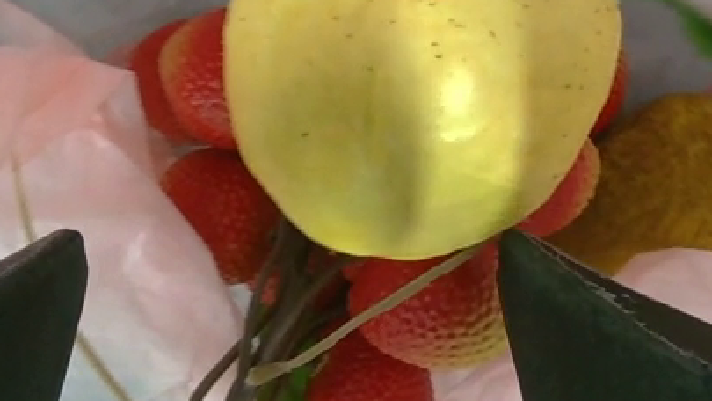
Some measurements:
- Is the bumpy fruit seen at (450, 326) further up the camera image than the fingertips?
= no
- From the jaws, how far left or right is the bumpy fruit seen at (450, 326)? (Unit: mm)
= 37 to the right
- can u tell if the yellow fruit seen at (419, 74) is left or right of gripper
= right
